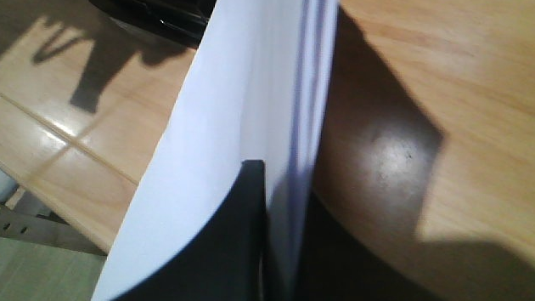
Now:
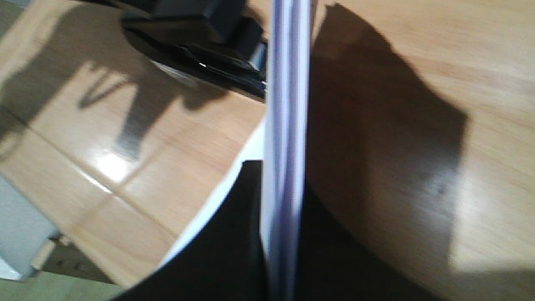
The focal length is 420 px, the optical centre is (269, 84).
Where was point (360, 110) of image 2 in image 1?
hidden
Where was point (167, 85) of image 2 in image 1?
[125, 41]
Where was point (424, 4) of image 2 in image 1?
out of view
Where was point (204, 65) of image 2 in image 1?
[163, 22]
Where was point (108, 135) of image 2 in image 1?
[64, 89]
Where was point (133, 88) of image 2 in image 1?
[90, 43]
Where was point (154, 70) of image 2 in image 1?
[111, 26]
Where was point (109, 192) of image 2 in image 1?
[67, 143]
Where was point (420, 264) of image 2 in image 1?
[356, 198]
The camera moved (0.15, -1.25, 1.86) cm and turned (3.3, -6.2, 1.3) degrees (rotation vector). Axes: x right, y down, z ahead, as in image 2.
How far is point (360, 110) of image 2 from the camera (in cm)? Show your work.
Same point in image 1: hidden, so can't triangulate
Depth ≈ 26.1 cm
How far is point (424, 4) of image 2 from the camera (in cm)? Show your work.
Same point in image 1: out of view, so can't triangulate
Depth ≈ 28.5 cm
